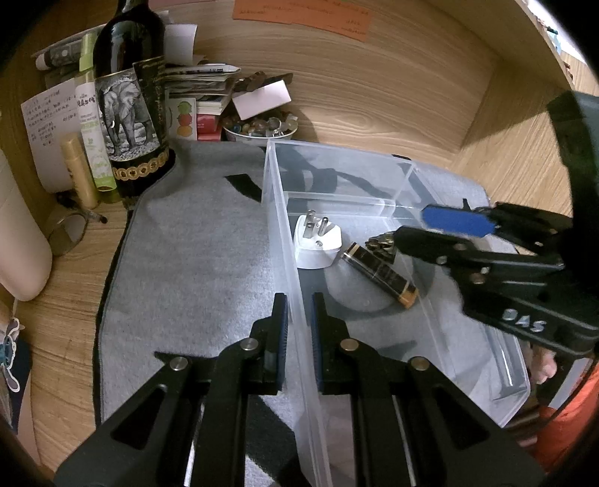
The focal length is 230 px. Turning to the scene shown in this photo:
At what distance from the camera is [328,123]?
367mm

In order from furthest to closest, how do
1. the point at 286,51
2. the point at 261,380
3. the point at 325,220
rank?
the point at 286,51 → the point at 325,220 → the point at 261,380

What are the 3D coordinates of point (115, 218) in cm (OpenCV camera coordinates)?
(-21.2, -2.7, 20.1)

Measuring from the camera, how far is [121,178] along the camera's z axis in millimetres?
169

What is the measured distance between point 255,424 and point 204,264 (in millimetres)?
130

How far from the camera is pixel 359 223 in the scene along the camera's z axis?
0.820ft

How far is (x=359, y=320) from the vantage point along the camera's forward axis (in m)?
0.175

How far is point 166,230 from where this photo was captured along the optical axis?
0.192m

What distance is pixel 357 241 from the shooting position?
0.231 m

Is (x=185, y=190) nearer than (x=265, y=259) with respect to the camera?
No

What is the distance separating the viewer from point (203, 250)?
0.189 metres

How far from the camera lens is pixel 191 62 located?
17.9 cm

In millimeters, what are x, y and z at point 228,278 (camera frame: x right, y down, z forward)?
(-57, 29, 177)

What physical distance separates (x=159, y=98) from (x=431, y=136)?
0.496 metres

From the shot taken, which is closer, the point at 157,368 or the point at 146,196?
the point at 157,368

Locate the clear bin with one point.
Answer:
[279, 209]

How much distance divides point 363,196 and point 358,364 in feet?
0.681

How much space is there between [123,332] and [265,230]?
15.6 cm
